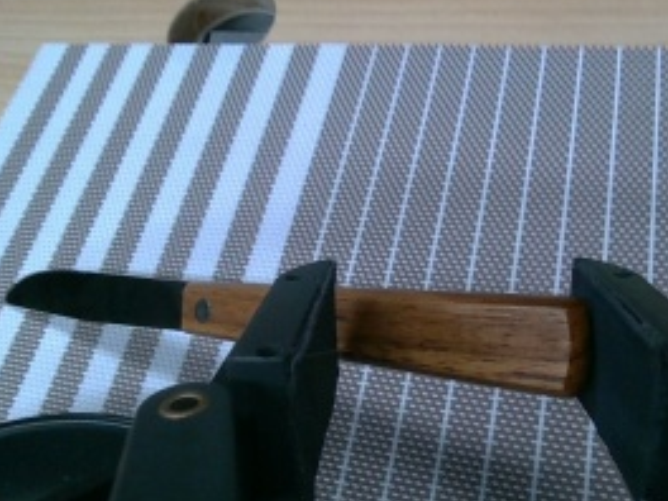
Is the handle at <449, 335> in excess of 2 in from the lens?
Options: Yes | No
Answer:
Yes
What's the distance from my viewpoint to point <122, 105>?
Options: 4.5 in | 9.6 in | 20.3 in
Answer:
9.6 in
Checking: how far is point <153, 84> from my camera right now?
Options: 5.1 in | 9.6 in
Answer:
9.6 in
